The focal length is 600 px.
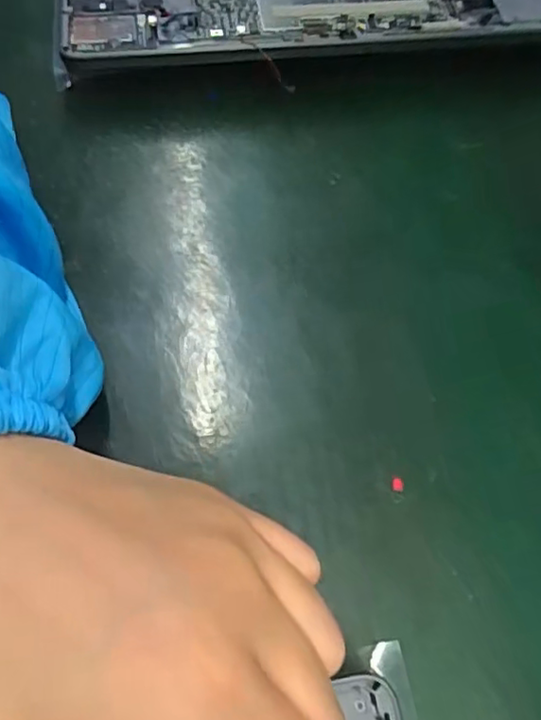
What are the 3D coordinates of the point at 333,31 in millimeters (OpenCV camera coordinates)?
(29, -153, 266)

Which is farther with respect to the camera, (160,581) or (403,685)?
(403,685)

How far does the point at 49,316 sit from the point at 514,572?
17.1cm

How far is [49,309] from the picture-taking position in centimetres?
17.4

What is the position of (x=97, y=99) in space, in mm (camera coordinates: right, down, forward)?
(-79, -119, 259)

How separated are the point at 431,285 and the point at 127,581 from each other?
0.171 metres

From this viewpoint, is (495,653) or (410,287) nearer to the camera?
(495,653)

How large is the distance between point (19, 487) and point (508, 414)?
175 millimetres

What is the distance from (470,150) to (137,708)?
257 millimetres

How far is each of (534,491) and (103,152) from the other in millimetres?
222

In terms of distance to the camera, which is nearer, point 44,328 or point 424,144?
point 44,328

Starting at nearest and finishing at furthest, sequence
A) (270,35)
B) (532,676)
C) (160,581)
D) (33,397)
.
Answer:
(160,581), (33,397), (532,676), (270,35)

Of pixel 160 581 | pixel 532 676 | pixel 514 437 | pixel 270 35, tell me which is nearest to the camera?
pixel 160 581

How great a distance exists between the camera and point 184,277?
0.789 ft

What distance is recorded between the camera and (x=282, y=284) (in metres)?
0.243

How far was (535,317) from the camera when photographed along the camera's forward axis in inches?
9.80

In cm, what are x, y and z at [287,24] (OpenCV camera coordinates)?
(0.8, -15.8, 26.7)

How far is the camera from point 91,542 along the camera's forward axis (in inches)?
5.12

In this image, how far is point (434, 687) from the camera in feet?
0.643

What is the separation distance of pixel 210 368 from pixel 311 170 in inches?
4.03

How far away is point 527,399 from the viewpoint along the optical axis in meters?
0.237

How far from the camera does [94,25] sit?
0.257m

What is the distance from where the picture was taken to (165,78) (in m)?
0.259
